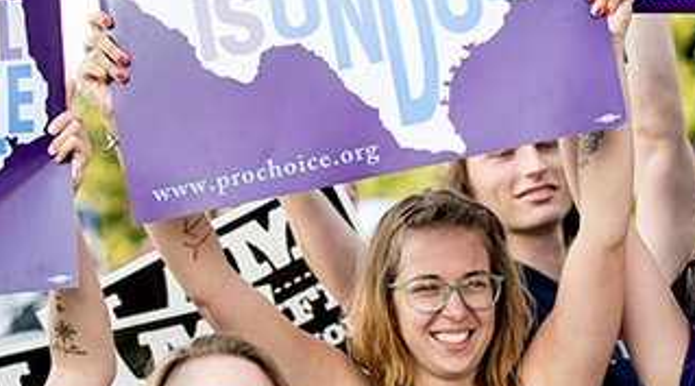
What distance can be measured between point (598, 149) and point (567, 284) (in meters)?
0.29

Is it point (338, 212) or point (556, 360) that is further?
point (338, 212)

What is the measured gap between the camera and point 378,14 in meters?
3.84

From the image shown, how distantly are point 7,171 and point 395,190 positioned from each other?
10.5m

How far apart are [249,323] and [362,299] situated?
252mm

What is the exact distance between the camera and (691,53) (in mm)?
13780

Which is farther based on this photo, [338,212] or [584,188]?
[338,212]

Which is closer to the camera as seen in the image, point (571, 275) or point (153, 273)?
point (571, 275)

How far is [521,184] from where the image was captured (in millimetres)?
4765

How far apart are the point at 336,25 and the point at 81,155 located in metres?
0.60

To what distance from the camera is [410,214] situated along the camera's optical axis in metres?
4.04

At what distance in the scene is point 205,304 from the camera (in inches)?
159

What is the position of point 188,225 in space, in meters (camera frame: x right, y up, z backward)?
(-0.34, -0.07, -4.03)

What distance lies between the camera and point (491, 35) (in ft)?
12.4

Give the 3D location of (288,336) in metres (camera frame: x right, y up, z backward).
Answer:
(-0.13, -0.31, -4.01)

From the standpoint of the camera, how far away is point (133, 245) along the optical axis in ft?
57.4

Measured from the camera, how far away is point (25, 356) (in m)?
4.81

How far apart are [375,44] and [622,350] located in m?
1.35

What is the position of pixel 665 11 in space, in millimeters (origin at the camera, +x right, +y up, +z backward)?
(683, 388, -3972)

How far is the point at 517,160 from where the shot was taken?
478 cm

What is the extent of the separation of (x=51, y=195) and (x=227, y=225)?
1.20 m
